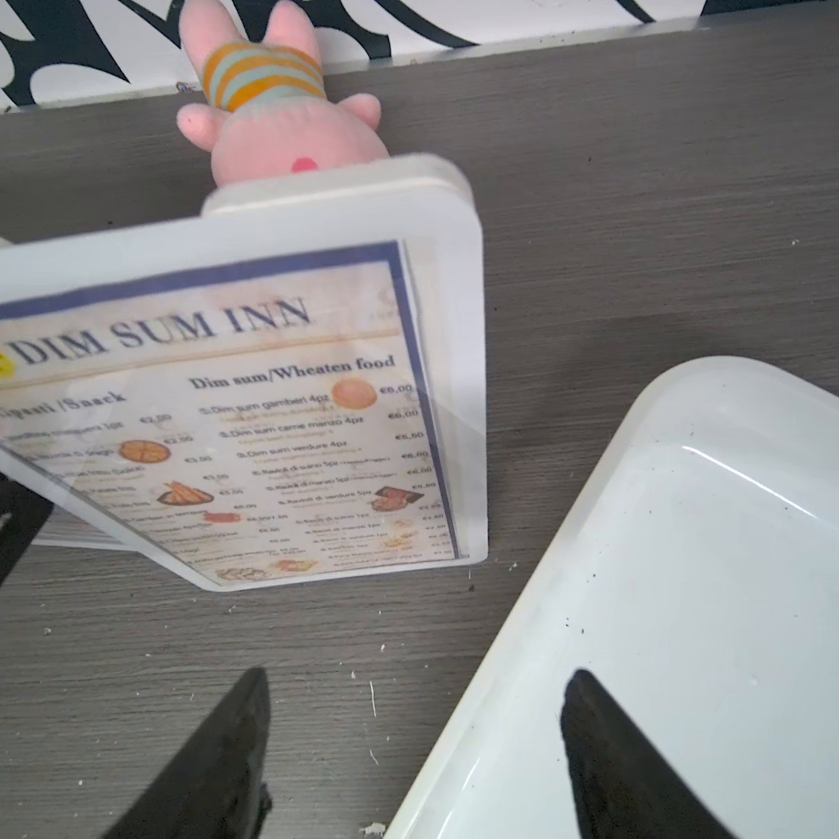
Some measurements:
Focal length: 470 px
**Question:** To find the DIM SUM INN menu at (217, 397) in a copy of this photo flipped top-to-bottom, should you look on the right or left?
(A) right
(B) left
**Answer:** B

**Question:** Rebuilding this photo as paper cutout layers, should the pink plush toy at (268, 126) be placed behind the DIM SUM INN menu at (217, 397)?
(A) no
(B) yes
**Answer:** B

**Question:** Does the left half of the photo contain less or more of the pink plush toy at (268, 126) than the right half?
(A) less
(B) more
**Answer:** B

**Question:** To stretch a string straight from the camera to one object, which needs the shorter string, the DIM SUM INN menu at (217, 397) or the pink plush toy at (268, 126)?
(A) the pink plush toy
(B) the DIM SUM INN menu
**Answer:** B

